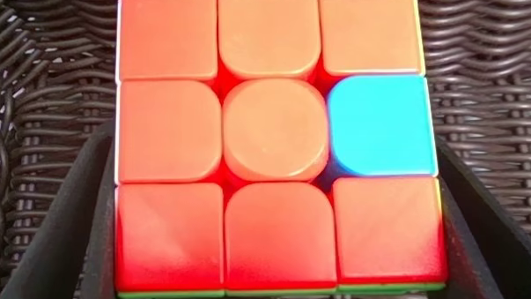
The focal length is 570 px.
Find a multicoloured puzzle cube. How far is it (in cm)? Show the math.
Location: (278, 201)
Edges: (117, 145), (433, 137)
Apparent size = √((433 - 117)² + (145 - 137)²) = 316 px
Real size ≈ 5.9 cm
Depth = focal length · real size / apparent size = 570 · 5.9 / 316 = 10.6 cm
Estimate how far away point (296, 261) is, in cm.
10.0
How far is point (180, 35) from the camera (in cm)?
11.3
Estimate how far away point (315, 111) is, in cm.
10.7
